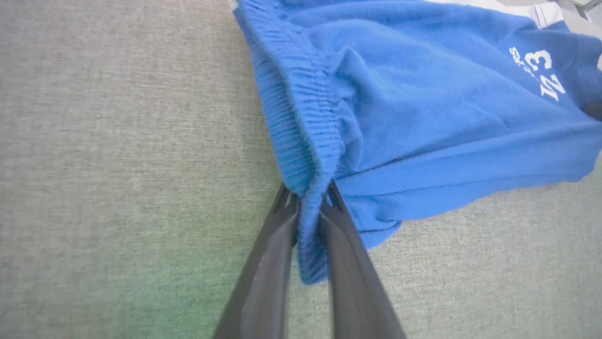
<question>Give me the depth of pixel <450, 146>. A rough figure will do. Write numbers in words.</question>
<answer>five inches</answer>
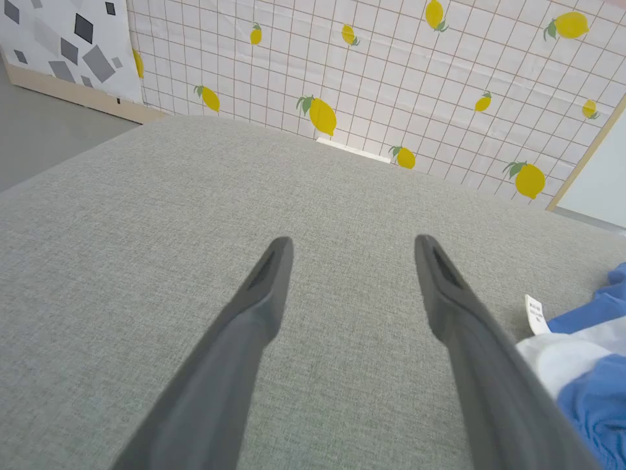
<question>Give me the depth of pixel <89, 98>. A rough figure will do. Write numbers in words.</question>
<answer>forty-one inches</answer>
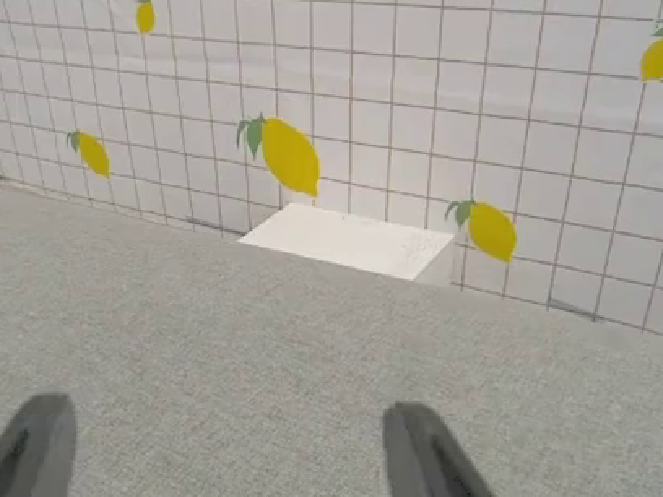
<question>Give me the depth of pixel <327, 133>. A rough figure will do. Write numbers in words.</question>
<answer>thirty-eight inches</answer>
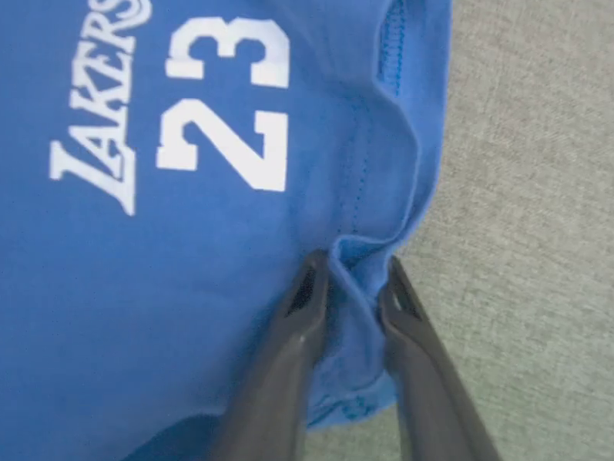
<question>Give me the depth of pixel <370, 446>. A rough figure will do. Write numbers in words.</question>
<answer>four inches</answer>
